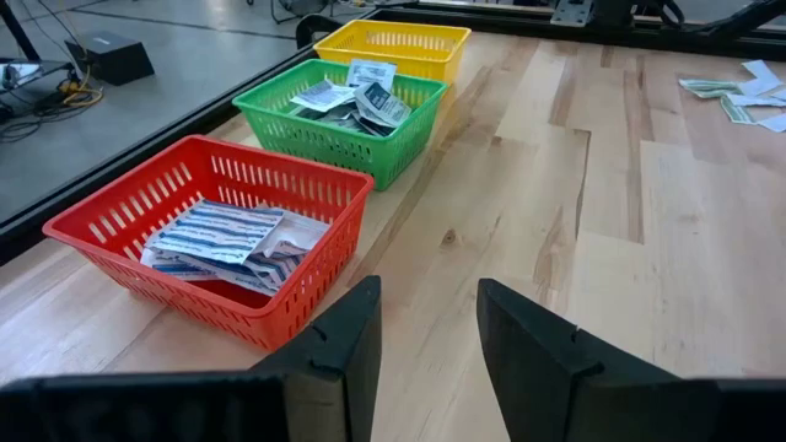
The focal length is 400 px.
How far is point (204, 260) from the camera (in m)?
0.225
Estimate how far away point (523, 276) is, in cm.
25.7
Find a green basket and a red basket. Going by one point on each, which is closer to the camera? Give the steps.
Green basket: at (292, 135), depth ≈ 33.2 cm
Red basket: at (211, 170), depth ≈ 29.4 cm
Compare the depths: 29.4 < 33.2
Closer: red basket
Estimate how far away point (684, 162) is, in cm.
34.9
